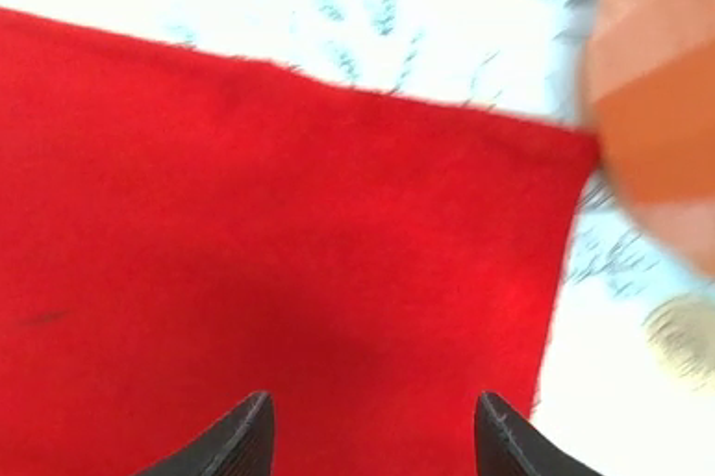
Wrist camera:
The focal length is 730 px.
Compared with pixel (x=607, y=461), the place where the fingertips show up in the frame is higher.
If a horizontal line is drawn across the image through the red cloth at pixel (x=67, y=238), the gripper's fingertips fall below it.
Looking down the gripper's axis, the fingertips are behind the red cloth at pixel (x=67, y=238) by 6.5 centimeters.
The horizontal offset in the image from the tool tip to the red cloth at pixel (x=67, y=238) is 8.6 centimeters to the left.
